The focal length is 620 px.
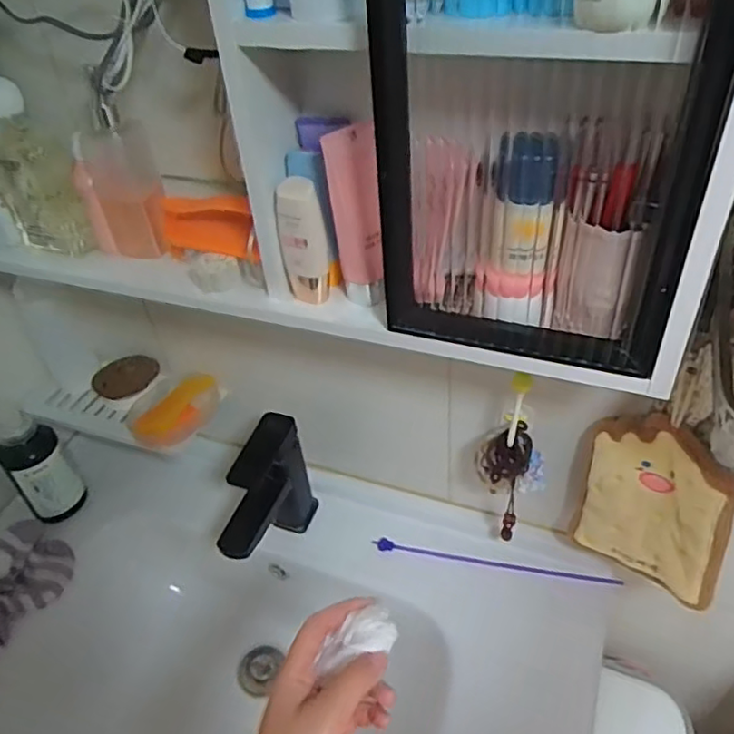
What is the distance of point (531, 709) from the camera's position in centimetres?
62.7

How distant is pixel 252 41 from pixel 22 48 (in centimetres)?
29.7

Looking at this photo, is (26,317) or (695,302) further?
(26,317)

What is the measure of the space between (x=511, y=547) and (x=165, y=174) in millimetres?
581

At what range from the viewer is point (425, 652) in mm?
695

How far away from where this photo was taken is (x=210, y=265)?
0.56 m

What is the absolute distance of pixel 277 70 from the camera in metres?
0.47

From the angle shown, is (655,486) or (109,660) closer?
(655,486)

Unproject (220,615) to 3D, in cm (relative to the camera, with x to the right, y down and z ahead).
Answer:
(-19.2, 32.5, 83.5)

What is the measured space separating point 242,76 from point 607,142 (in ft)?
0.87

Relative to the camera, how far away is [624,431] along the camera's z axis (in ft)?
1.95

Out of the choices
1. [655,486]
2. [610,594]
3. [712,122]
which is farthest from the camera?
[610,594]

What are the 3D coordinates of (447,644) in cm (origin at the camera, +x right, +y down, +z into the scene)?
(8.9, 30.4, 69.8)

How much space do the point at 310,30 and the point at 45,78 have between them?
1.095 feet

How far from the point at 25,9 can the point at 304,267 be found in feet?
1.12

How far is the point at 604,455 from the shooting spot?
0.62 metres

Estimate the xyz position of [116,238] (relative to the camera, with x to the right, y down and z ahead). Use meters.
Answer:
(-0.251, -0.130, 0.622)

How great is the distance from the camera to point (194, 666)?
83.2 centimetres

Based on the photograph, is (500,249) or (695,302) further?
(500,249)

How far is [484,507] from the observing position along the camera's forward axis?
2.597 feet

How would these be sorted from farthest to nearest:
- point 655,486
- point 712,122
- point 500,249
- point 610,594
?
1. point 610,594
2. point 655,486
3. point 500,249
4. point 712,122

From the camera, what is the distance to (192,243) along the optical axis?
63.2 cm

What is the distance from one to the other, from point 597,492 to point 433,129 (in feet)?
1.32
